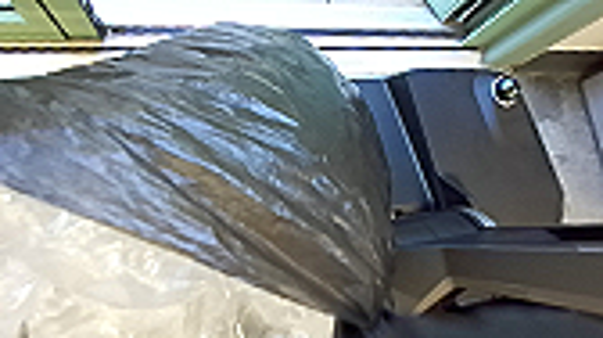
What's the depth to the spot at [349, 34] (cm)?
90 centimeters.
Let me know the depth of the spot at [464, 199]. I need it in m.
0.51 meters.
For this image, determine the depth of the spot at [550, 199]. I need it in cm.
56 centimeters.
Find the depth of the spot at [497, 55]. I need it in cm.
94 centimeters.
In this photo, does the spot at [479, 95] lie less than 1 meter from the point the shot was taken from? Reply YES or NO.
YES.
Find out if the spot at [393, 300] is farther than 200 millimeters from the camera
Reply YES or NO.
YES.
